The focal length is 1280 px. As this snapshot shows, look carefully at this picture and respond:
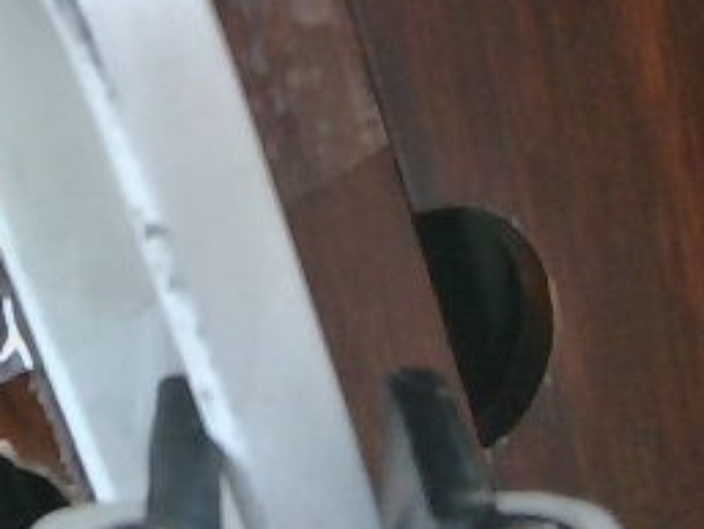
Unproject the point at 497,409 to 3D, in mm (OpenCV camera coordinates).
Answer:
(21, 21, 199)

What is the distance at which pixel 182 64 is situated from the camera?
0.416 feet

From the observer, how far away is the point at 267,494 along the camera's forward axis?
0.448 ft

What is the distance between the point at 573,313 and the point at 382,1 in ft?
0.19

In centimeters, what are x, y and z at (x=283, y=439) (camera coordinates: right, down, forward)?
(-0.7, 1.8, 13.7)

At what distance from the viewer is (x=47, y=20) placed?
14.5 cm

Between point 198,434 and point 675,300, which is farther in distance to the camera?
point 675,300

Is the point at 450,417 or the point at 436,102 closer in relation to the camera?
the point at 450,417

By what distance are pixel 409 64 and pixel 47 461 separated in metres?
0.07

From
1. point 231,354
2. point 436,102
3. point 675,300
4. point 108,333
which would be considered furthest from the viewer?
point 675,300

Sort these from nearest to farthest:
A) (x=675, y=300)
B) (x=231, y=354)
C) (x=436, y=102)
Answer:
(x=231, y=354)
(x=436, y=102)
(x=675, y=300)

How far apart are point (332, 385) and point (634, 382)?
8.3cm

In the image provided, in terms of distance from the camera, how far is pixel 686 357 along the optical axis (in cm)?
21.4

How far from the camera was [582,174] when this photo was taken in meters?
0.20

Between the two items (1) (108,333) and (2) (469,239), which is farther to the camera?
(2) (469,239)

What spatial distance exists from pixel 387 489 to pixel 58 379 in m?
0.04

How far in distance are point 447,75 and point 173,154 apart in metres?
0.07

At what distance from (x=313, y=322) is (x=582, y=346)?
7.6 centimetres

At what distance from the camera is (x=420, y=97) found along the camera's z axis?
0.592 ft

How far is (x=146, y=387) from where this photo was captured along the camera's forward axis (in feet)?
0.52

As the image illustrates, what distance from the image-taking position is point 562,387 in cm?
20.3

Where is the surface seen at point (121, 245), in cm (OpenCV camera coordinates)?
(-2.8, -0.2, 15.4)

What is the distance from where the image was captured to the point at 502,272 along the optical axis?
0.19 meters
